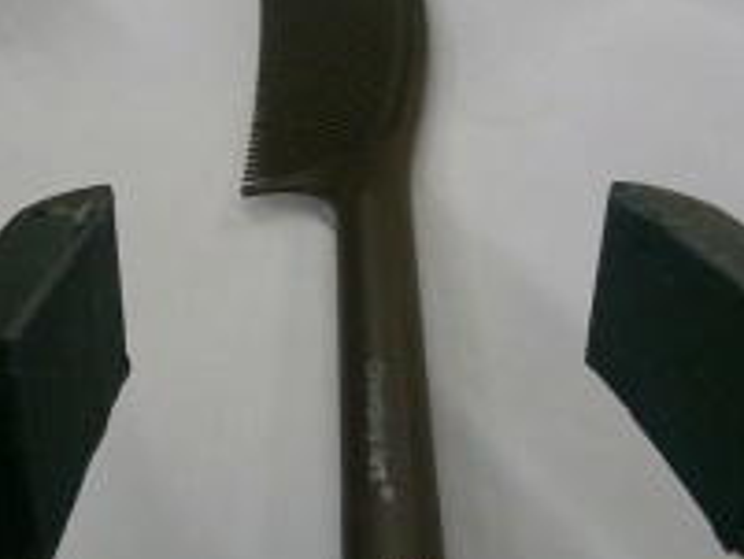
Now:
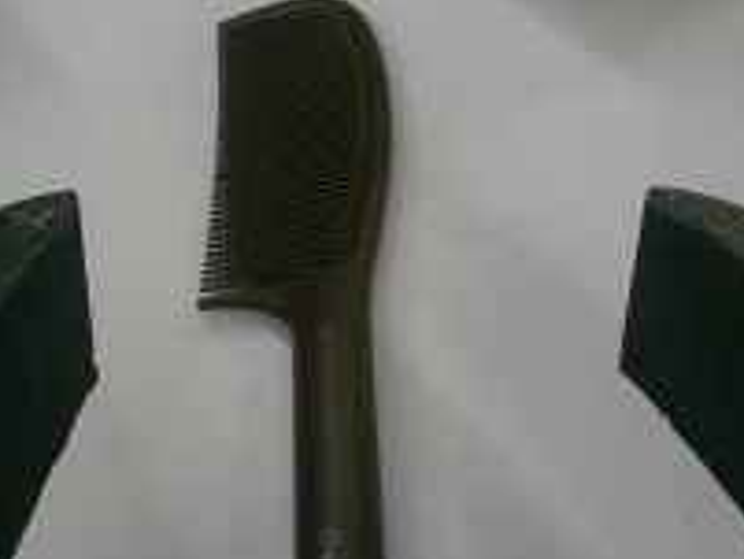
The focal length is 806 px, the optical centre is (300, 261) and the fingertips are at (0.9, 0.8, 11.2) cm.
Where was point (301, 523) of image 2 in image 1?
[345, 380]
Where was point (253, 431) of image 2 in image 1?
[296, 304]
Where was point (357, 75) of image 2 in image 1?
out of view
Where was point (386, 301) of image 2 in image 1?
[425, 184]
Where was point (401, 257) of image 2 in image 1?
[438, 145]
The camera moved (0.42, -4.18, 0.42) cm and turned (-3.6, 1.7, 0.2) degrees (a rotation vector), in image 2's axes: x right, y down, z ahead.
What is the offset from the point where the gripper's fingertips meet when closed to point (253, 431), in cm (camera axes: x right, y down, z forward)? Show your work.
In image 1: (296, 304)
Lens distortion: small
Without the rotation = (296, 304) rotated by (3.6, -1.7, -0.2) degrees = (272, 253)
Parallax in y = 253 − 431 = -178 px
Pixels from centre = 253 − 261 = -8 px
Depth = (focal length × move down − pixels from centre × move ahead) ÷ parallax = (806 × (-4.18) − (-8) × 0.42) ÷ (-178) = (-3369.08 − (-3.36)) ÷ (-178) = -3365.72 ÷ (-178) = 18.9 cm
Right of the camera = (x − centre x) × depth ÷ focal length = (253 − 300) × 18.9 ÷ 806 = -1.1 cm
Down from the camera = (y − centre y) × depth ÷ focal length = (431 − 261) × 18.9 ÷ 806 = 4.0 cm
Offset = (right, down, depth) − fingertips = (-1.1, 4.0, 18.9) − (0.9, 0.8, 11.2) = (-2.0, 3.2, 7.7) cm
Between the fingers? no
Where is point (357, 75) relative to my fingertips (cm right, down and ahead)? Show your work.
In image 1: out of view, so can't triangulate
Depth by eye ≈ 22.5 cm
Right of the camera = (x − centre x) × depth ÷ focal length = (357 − 300) × 22.5 ÷ 806 = 1.6 cm
Down from the camera = (y − centre y) × depth ÷ focal length = (75 − 261) × 22.5 ÷ 806 = -5.2 cm
Offset = (right, down, depth) − fingertips = (1.6, -5.2, 22.5) − (0.9, 0.8, 11.2) = (0.7, -6.0, 11.3) cm
Between the fingers? no
